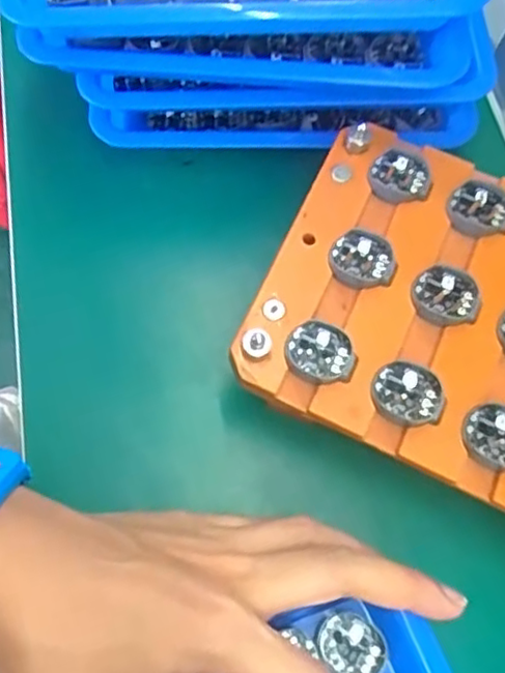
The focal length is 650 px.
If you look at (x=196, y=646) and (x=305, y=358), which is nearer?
(x=196, y=646)

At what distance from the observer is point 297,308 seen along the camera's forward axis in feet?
0.952

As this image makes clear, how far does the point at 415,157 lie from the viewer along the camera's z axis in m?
0.319

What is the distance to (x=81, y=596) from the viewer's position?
0.765ft

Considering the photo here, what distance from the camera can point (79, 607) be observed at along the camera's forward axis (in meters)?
0.231

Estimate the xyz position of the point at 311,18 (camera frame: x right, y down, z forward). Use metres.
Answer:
(0.026, -0.141, 0.283)

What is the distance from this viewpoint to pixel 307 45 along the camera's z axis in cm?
31.7

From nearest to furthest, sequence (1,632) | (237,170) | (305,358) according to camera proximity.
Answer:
1. (1,632)
2. (305,358)
3. (237,170)

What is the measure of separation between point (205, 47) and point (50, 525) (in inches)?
9.08

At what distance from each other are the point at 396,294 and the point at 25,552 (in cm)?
18.7

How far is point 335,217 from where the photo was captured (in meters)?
0.308

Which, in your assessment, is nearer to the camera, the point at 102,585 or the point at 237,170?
the point at 102,585

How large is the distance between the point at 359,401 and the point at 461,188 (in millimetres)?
117

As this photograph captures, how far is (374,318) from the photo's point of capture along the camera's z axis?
294mm

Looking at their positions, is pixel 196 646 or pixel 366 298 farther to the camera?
pixel 366 298

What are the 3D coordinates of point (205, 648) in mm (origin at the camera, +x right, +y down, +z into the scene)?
(-17, 107, 230)

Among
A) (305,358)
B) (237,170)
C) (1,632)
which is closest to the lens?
(1,632)

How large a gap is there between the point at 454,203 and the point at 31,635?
0.253m

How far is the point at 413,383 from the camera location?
28.1 cm

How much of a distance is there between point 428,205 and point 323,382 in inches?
4.08

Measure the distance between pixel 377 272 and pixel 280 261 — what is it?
4.3 cm

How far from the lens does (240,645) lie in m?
0.234

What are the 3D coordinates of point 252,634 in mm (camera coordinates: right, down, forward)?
(-1, 104, 238)
